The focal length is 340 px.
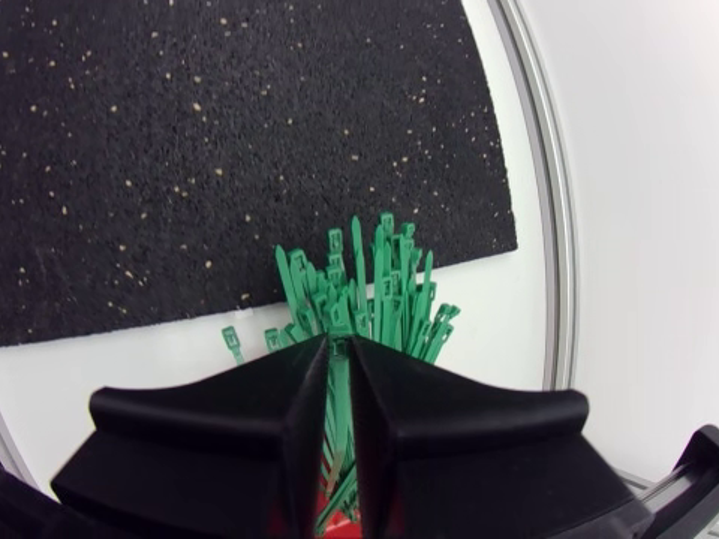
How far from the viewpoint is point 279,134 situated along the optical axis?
25.5 cm

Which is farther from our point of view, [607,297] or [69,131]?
[607,297]

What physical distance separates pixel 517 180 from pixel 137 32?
451mm

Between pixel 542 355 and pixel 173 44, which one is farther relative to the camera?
pixel 542 355

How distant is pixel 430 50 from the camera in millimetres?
315

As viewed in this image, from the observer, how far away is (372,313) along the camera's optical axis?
20.6 centimetres

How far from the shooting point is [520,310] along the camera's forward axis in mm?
408

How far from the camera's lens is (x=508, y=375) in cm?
40.8

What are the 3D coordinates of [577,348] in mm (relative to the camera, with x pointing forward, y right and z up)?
(431, 331, -123)

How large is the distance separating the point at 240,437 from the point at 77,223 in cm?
25.7

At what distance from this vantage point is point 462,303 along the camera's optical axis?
1.177 ft

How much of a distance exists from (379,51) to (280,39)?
0.329 feet

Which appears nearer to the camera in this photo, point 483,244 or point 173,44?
point 173,44

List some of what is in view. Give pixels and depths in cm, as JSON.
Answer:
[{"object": "mat", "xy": [208, 150], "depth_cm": 23.2}]

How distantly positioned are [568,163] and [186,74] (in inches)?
18.40

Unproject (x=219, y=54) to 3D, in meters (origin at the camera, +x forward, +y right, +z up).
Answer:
(0.226, -0.116, 0.180)

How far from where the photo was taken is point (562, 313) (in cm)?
41.7

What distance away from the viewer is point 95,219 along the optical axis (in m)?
0.197
